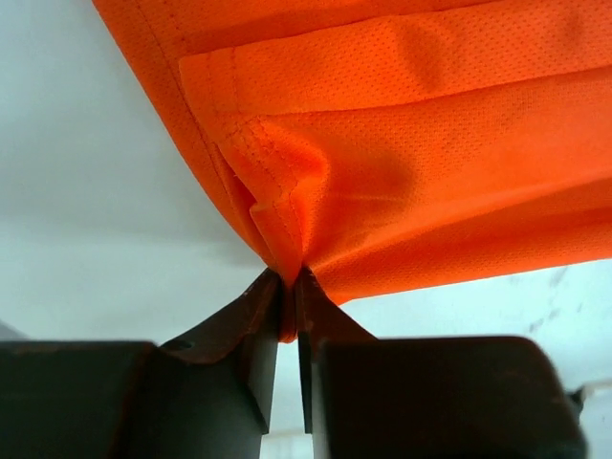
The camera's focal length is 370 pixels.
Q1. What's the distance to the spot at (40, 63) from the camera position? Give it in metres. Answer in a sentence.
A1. Seen from the camera, the spot at (40, 63) lies at a depth of 0.104 m.

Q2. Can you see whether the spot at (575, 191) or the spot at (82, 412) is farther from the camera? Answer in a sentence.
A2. Given the spot at (575, 191) and the spot at (82, 412), the farther one from the lens is the spot at (575, 191).

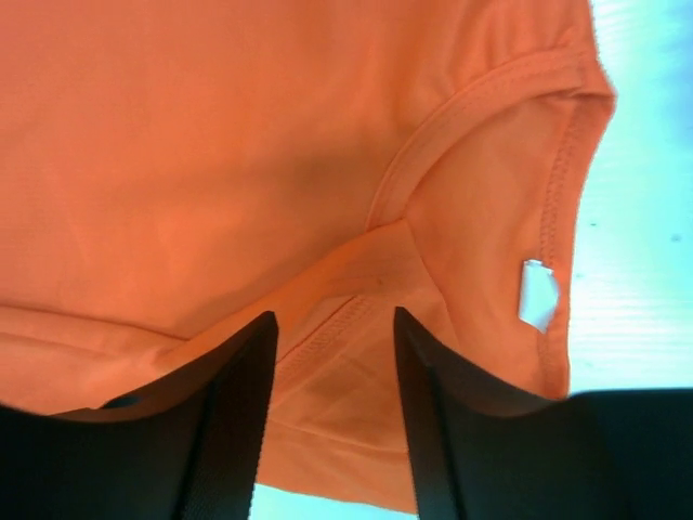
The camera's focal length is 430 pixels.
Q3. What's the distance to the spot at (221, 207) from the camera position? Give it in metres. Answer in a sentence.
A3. Seen from the camera, the spot at (221, 207) lies at a depth of 0.212 m.

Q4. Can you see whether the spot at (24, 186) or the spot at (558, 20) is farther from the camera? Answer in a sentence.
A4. Given the spot at (24, 186) and the spot at (558, 20), the farther one from the lens is the spot at (24, 186).

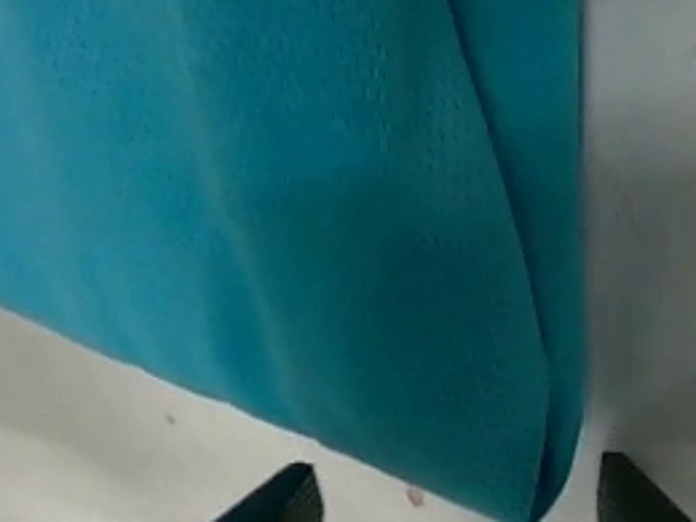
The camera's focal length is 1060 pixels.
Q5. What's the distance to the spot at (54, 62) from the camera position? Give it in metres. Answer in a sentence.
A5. Seen from the camera, the spot at (54, 62) lies at a depth of 0.165 m.

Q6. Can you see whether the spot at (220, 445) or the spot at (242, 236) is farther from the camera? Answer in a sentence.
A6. Given the spot at (220, 445) and the spot at (242, 236), the farther one from the lens is the spot at (220, 445).

